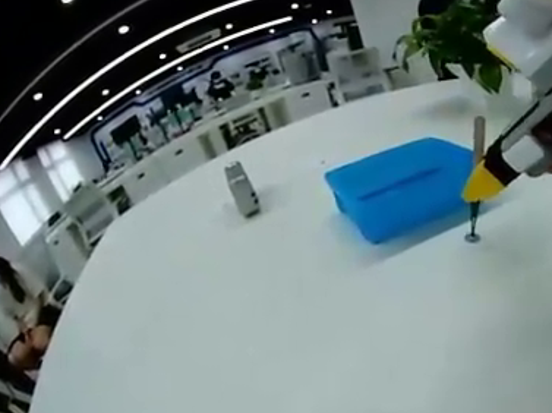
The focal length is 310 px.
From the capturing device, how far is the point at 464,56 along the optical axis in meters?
0.54

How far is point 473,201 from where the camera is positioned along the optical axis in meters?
0.25

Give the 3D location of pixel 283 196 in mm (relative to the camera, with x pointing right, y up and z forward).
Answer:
(12, 15, 508)

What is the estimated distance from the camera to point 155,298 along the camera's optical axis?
40.7 cm

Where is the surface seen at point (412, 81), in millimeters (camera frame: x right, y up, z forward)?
(1130, 1212, 2477)

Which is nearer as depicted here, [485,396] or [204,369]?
[485,396]

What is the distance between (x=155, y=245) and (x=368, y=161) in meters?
0.43

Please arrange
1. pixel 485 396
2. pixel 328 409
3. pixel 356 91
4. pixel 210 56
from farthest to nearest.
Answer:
1. pixel 210 56
2. pixel 356 91
3. pixel 328 409
4. pixel 485 396

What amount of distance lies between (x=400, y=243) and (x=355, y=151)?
0.33 meters

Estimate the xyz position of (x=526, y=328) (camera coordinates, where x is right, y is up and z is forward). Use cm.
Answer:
(17.3, -7.8, 15.0)

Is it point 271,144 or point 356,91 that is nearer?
point 271,144

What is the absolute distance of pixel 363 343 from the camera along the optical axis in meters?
0.21

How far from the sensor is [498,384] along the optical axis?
129 millimetres

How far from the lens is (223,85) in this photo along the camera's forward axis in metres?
5.18

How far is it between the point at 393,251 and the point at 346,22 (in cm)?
611.6

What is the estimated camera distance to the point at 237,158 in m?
0.91

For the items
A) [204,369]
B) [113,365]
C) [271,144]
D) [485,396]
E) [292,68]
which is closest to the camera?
[485,396]

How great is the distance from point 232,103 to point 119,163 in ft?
7.38

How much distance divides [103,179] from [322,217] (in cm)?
568.6

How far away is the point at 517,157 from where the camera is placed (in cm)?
17.0

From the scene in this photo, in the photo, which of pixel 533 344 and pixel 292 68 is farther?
pixel 292 68

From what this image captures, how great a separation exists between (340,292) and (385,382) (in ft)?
0.34

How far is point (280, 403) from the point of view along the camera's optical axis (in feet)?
0.62
